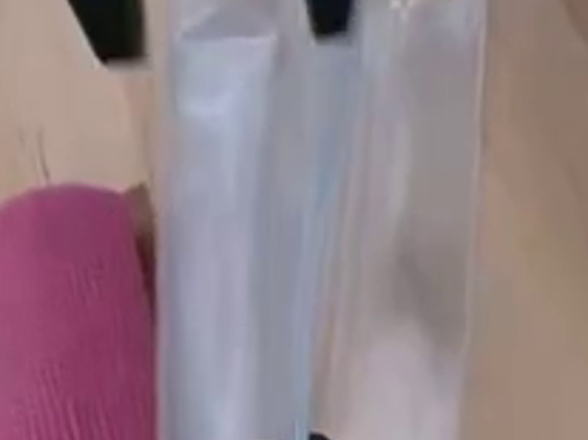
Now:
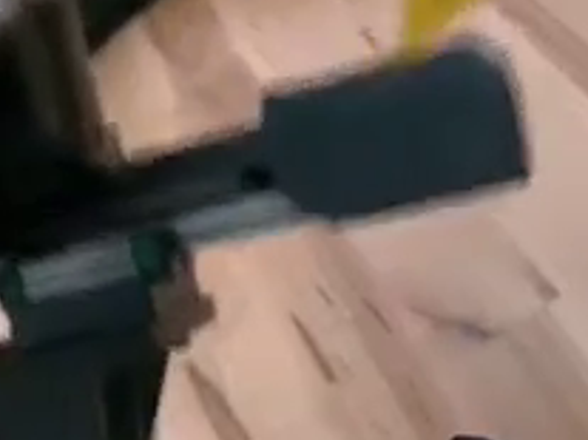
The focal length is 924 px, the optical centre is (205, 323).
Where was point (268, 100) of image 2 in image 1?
moved
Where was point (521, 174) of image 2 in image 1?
out of view
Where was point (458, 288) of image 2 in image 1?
out of view
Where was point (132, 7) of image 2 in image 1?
out of view
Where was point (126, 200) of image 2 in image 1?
out of view
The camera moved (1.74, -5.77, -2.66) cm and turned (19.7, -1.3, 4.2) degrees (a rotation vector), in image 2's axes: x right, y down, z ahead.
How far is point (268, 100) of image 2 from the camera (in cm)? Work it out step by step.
Same point in image 1: it moved, so can't triangulate
Depth by eye ≈ 12.0 cm
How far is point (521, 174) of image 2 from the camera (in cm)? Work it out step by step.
Same point in image 1: out of view, so can't triangulate
Depth by eye ≈ 11.3 cm
